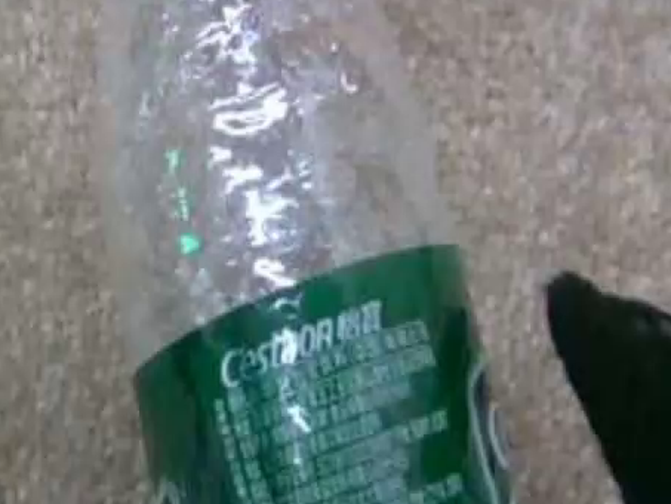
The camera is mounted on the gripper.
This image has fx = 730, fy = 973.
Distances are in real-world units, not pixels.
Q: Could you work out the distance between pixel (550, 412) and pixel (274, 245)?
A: Approximately 8.4 cm.
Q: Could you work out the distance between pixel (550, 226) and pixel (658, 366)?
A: Approximately 6.7 cm.
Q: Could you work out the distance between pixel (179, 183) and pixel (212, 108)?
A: Approximately 1.1 cm.
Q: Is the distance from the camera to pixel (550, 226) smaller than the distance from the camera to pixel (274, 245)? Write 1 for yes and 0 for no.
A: 0
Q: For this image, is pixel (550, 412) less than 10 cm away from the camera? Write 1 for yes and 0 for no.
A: 0
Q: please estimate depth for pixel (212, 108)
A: Approximately 12.2 cm.
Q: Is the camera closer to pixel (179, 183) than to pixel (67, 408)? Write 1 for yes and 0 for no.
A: 1
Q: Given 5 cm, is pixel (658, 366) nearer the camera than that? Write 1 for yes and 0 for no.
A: 0
